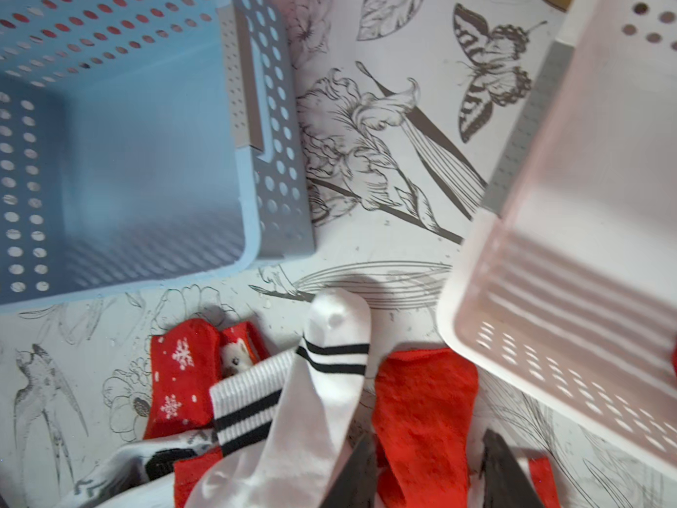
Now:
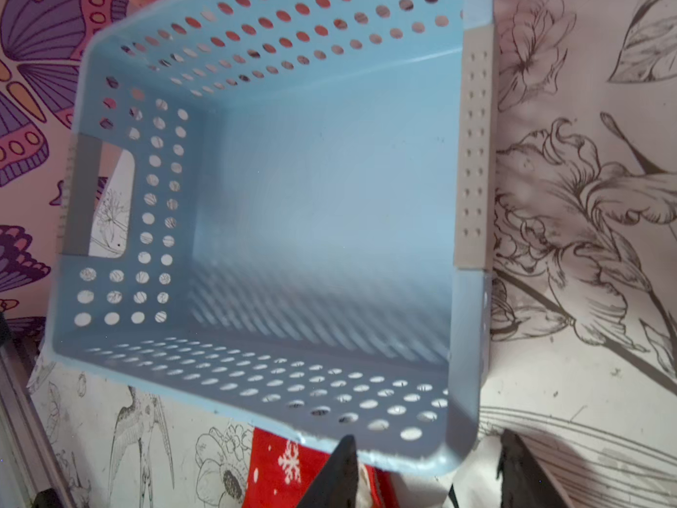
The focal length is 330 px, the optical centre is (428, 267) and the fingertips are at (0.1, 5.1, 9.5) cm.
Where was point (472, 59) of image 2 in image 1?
[224, 25]
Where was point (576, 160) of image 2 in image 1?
[346, 95]
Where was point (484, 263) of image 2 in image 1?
[250, 142]
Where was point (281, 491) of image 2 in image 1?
[178, 376]
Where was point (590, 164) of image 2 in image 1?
[355, 95]
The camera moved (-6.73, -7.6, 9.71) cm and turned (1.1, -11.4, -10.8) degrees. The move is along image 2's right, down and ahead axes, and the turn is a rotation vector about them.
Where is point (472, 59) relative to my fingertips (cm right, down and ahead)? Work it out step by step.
Same point in image 1: (224, 25)
Lens distortion: small
With the camera's turn undone = (224, 25) rotated by (-1.1, 11.4, 10.8) degrees = (349, 29)
Disparity in x = 349 − 472 = -123 px
Pixels from centre = 349 − 428 = -79 px
Depth = (focal length × move right − pixels from centre × move ahead) ÷ disparity = (330 × (-6.73) − (-79) × 9.71) ÷ (-123) = (-2220.9 − (-767.09)) ÷ (-123) = -1453.81 ÷ (-123) = 11.8 cm
Right of the camera ≈ 1.6 cm
Down from the camera ≈ -6.9 cm
From the fingertips = (right, down, depth) − fingertips = (1.6, -6.9, 11.8) − (0.1, 5.1, 9.5) = (1.5, -12.0, 2.3) cm
Between the fingers? no
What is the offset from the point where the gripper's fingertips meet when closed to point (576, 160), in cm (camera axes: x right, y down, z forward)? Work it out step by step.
Same point in image 1: (346, 95)
Lens distortion: small
With the camera's turn undone = (346, 95) rotated by (-1.1, 11.4, 10.8) degrees = (445, 100)
Disparity in x = 445 − 576 = -131 px
Pixels from centre = 445 − 428 = 17 px
Depth = (focal length × move right − pixels from centre × move ahead) ÷ disparity = (330 × (-6.73) − 17 × 9.71) ÷ (-131) = (-2220.9 − 165.07) ÷ (-131) = -2385.97 ÷ (-131) = 18.2 cm
Right of the camera ≈ 8.2 cm
Down from the camera ≈ -5.5 cm
From the fingertips = (right, down, depth) − fingertips = (8.2, -5.5, 18.2) − (0.1, 5.1, 9.5) = (8.1, -10.6, 8.7) cm
Between the fingers? no
